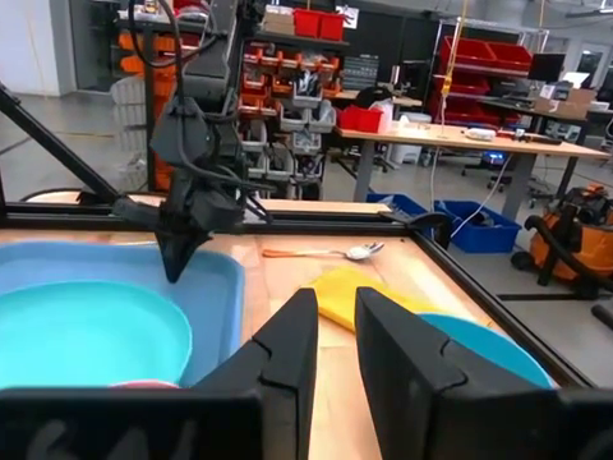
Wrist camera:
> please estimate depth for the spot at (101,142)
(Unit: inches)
150.3
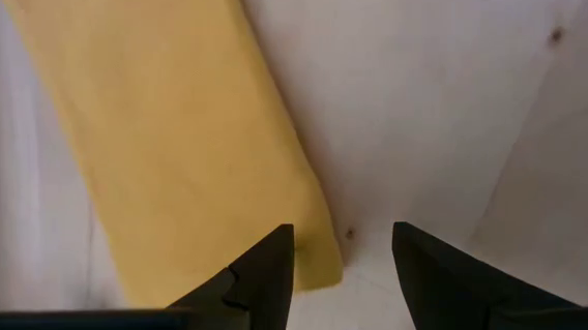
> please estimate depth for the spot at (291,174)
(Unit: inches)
5.1
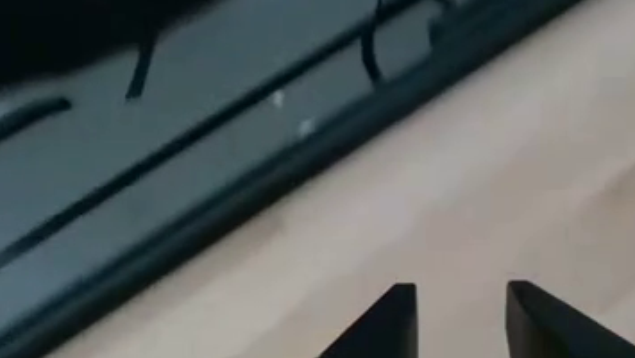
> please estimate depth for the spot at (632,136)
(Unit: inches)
11.9
